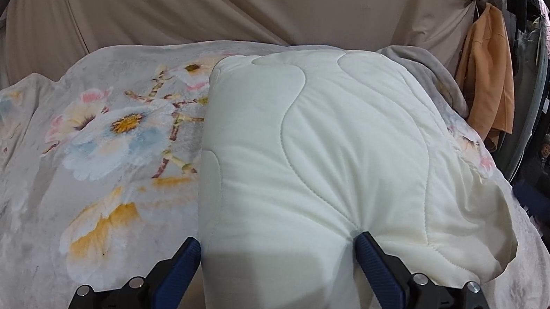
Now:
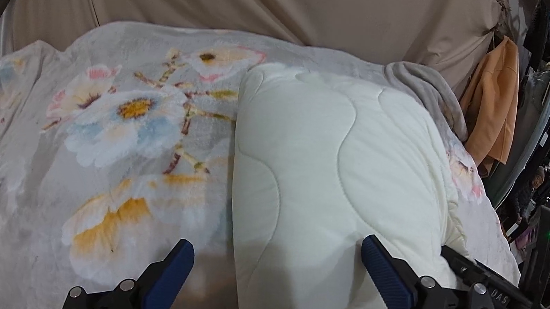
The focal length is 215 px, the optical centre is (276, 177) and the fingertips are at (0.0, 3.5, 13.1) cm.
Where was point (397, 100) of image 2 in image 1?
[364, 59]
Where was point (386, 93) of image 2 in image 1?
[350, 55]
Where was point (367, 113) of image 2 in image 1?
[323, 76]
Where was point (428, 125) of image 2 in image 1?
[406, 78]
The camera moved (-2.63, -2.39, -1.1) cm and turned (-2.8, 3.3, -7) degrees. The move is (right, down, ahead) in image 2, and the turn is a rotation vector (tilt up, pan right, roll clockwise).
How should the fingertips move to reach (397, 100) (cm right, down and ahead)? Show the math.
Same point in image 1: (364, 59)
Lens distortion: too large to triangulate
Depth ≈ 17.9 cm
Right of the camera ≈ 12.0 cm
Down from the camera ≈ -7.6 cm
Offset = (right, down, depth) - fingertips = (12.0, -7.6, 17.9) - (0.0, 3.5, 13.1) = (12.0, -11.1, 4.8) cm
If I closed now, would that point be between the fingertips? no
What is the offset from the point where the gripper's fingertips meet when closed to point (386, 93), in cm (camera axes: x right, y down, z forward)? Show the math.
Same point in image 1: (350, 55)
Lens distortion: too large to triangulate
Depth ≈ 18.5 cm
Right of the camera ≈ 11.2 cm
Down from the camera ≈ -8.6 cm
Offset = (right, down, depth) - fingertips = (11.2, -8.6, 18.5) - (0.0, 3.5, 13.1) = (11.2, -12.1, 5.4) cm
If I closed now, would that point be between the fingertips? no
